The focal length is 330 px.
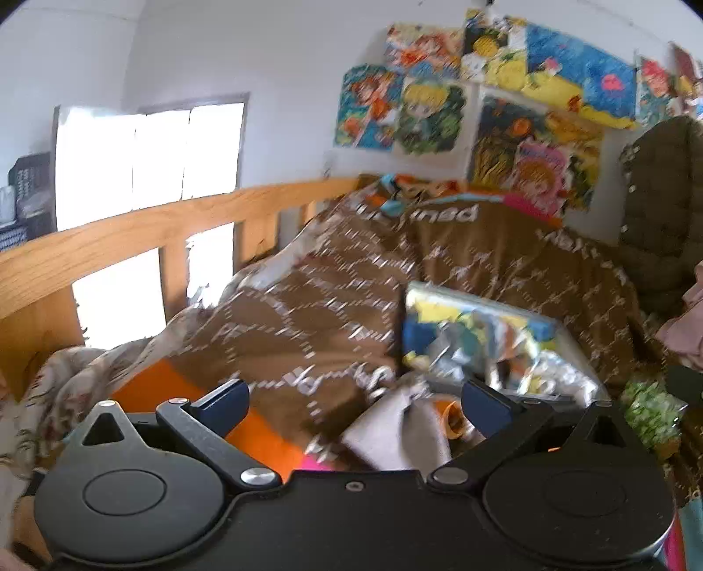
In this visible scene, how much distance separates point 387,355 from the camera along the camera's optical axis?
0.407m

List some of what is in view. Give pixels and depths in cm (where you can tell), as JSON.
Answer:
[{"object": "brown patterned blanket", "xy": [334, 281]}, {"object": "grey cloth", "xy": [396, 431], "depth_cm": 28.9}, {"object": "colourful cartoon box", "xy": [479, 338], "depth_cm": 41.9}, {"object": "floral cloth", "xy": [57, 387]}, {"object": "wooden bed rail", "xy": [132, 237], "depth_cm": 30.7}]

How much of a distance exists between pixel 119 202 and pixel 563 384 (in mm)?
2206

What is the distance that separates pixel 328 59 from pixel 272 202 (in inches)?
37.71

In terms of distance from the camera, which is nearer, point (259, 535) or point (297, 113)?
point (259, 535)

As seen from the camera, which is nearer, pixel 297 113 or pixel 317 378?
pixel 317 378

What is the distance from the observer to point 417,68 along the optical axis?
1005 millimetres

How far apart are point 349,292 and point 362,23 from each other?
48.51 inches

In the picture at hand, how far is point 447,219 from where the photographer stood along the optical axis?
2.553 ft

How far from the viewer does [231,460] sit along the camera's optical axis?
64 millimetres

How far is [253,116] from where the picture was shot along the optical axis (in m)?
1.277

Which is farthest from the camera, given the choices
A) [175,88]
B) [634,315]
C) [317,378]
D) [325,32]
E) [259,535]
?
[175,88]

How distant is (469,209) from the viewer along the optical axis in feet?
2.607

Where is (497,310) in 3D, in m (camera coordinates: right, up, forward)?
(0.273, -0.014, 0.593)

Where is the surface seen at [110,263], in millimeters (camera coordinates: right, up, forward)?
(-268, 43, 285)

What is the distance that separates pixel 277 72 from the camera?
1165mm

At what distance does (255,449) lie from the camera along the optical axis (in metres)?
0.232

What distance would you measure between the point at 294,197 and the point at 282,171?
0.769 m
